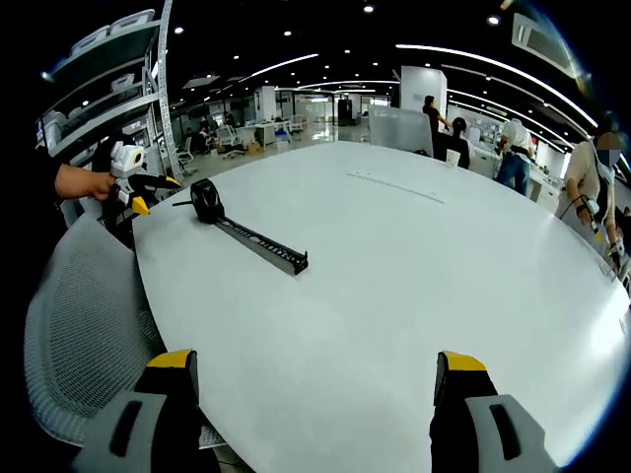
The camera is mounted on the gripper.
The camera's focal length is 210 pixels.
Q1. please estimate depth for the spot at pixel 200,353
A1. about 6.8 inches

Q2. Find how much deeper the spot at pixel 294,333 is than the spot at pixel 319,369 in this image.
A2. about 1.2 inches

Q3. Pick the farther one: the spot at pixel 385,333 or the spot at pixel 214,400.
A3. the spot at pixel 385,333

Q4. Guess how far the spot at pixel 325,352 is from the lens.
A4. about 7.0 inches

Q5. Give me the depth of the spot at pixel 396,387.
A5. about 5.6 inches

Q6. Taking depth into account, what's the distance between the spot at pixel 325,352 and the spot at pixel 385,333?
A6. about 2.4 inches

